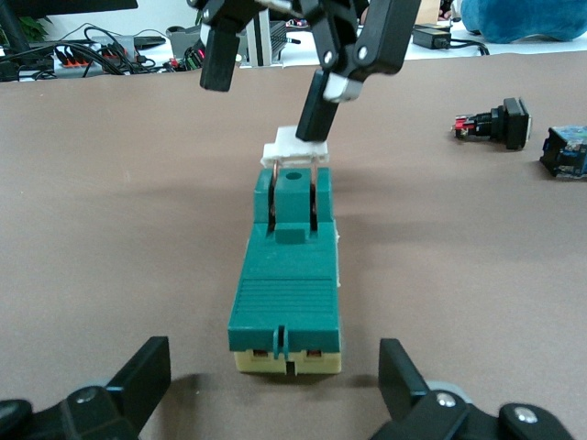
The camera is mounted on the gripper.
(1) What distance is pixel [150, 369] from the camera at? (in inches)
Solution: 5.2 inches
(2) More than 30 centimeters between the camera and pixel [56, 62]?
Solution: yes
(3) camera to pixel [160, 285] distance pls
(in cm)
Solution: 19.8 centimeters
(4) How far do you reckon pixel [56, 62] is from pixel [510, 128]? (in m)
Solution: 0.814 meters
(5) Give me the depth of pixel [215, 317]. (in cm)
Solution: 17.7 centimeters
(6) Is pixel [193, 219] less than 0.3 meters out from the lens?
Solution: yes
